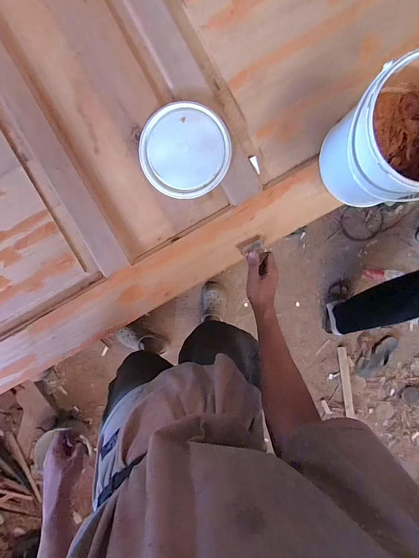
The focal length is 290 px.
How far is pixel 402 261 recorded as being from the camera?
152.7 centimetres

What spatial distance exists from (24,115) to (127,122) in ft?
0.671

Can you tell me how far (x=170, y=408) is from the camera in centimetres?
49.4

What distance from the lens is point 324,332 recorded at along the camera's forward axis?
1.497 m

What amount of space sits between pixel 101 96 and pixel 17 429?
66.60 inches

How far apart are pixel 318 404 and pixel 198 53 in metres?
1.618

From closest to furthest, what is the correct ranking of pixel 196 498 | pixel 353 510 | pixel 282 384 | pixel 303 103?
pixel 353 510 < pixel 196 498 < pixel 282 384 < pixel 303 103

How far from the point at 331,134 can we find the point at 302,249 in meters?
0.941

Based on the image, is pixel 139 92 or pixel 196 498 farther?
pixel 139 92

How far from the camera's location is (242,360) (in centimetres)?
69.3

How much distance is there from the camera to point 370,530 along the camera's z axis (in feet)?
0.790

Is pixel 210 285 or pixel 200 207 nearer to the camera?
pixel 200 207

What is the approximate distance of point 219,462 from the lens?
0.336 m

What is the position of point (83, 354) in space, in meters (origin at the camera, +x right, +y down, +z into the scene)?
(-0.655, 0.394, 1.501)

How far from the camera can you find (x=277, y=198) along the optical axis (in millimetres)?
582

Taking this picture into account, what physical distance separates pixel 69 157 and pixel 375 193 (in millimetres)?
565

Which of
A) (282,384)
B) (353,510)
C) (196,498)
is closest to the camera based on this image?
(353,510)

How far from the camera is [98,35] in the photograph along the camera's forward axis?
562 mm

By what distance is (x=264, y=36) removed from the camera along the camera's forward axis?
0.552 m

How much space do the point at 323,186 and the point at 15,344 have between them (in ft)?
2.405

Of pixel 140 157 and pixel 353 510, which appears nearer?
pixel 353 510

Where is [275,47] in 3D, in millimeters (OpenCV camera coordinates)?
(127, -445, 554)

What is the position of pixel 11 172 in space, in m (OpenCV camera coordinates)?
(-0.408, -0.218, 0.593)
